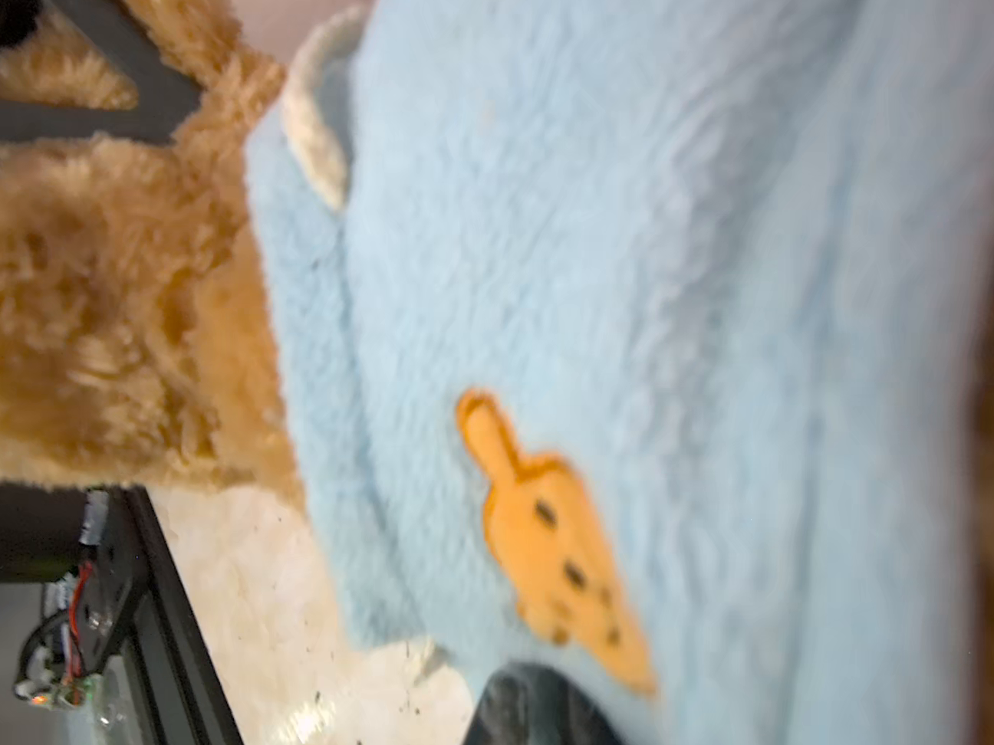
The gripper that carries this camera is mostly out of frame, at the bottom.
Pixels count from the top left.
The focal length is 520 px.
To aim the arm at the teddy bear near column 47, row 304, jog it 9.0 cm left and 5.9 cm up.
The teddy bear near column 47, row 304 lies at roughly 9.7 cm from the camera.
